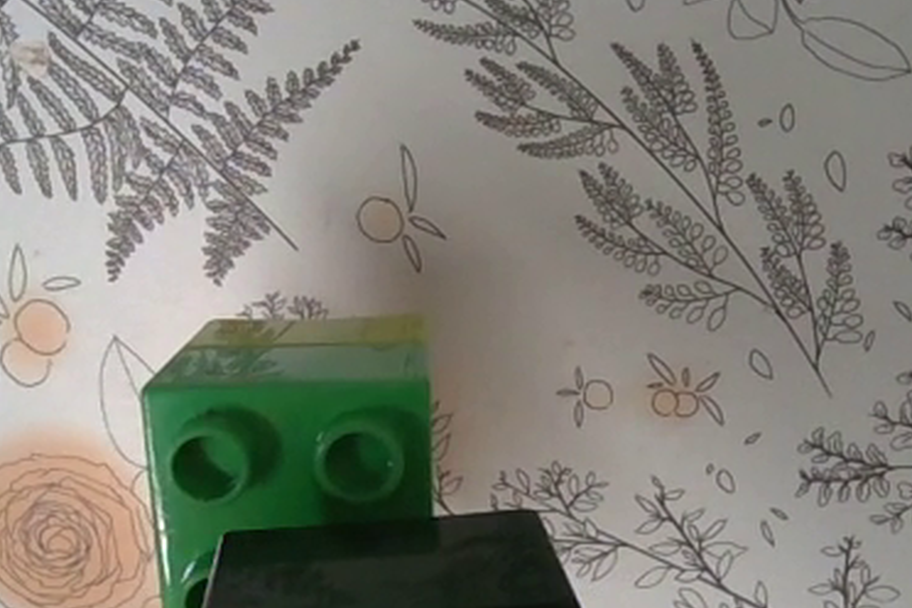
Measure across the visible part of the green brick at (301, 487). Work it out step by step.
Actual size ≈ 2.9 cm
Opposite edges: (153, 503), (433, 473)
Apparent size = √((433 - 153)² + (503 - 473)²) = 282 px
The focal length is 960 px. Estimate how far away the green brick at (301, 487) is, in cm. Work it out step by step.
Depth = focal length · actual size / apparent size = 960 · 2.9 / 282 = 9.9 cm
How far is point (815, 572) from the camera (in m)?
0.189
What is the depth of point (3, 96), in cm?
17.0
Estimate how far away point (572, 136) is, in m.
0.169
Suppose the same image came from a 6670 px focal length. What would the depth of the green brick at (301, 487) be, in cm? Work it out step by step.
Depth = focal length · actual size / apparent size = 6670 · 2.9 / 282 = 68.6 cm
